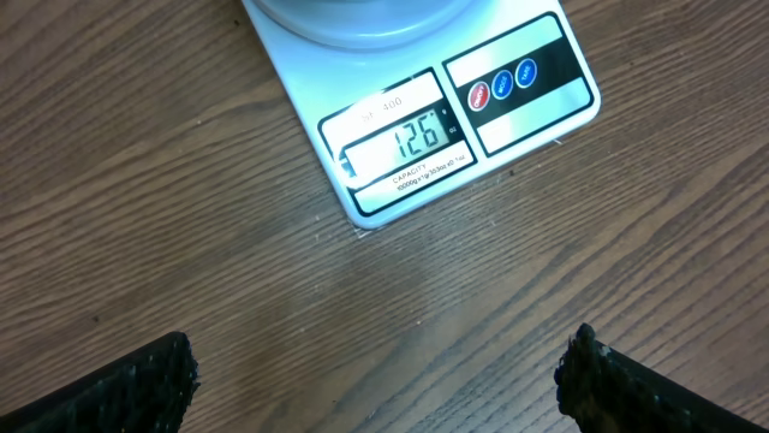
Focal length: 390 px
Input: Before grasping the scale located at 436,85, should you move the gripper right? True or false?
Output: true
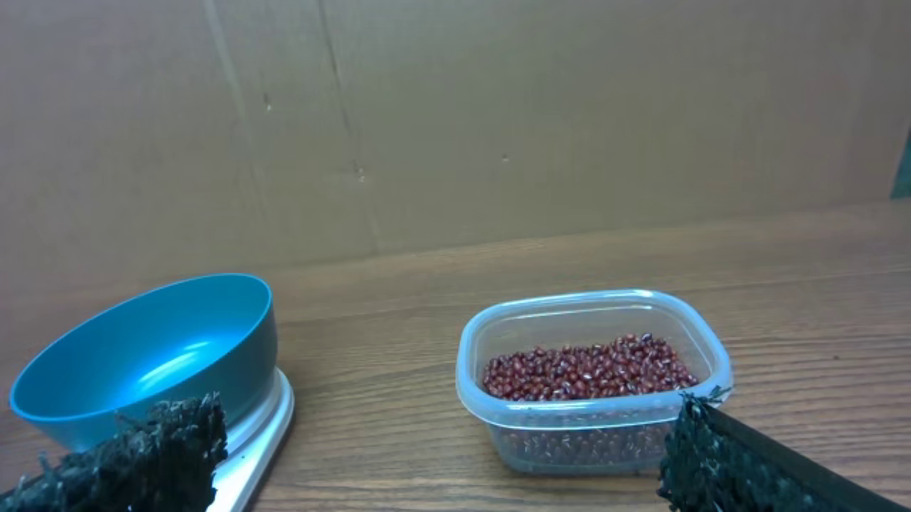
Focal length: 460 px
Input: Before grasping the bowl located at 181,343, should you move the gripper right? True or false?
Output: false
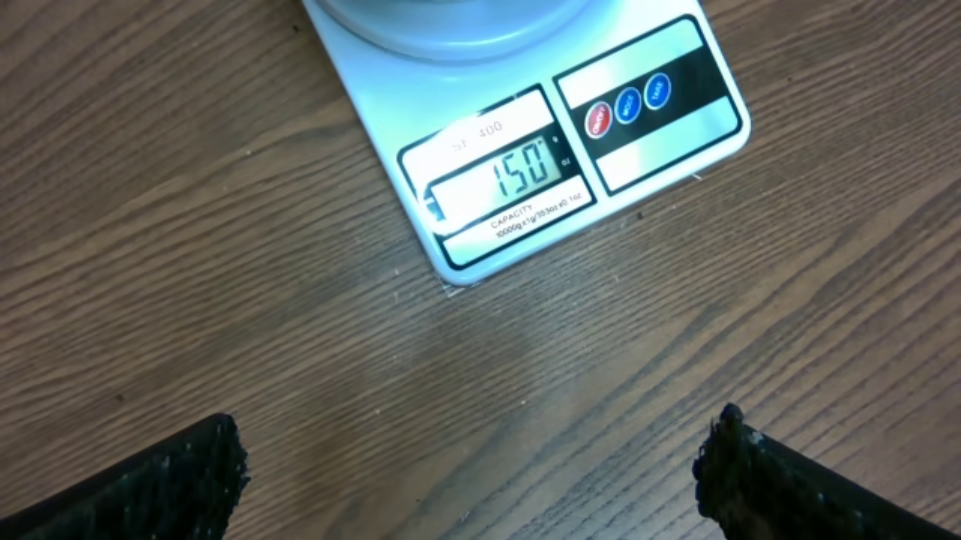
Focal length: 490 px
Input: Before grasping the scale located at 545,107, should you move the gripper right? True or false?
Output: true
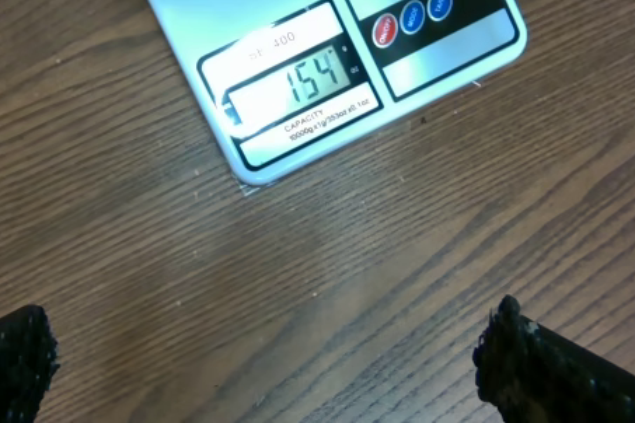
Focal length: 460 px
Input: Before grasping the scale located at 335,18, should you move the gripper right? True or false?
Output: true
